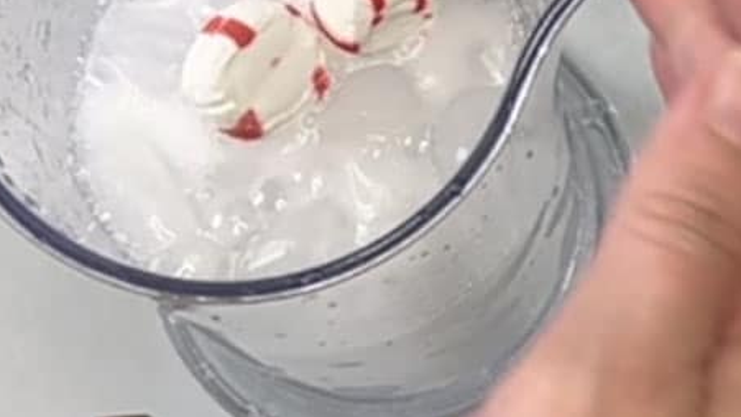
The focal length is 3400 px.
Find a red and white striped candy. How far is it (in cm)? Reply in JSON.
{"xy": [255, 66], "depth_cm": 52.0}
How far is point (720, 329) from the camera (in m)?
0.448
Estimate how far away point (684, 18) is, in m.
0.485
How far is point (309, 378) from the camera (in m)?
0.563
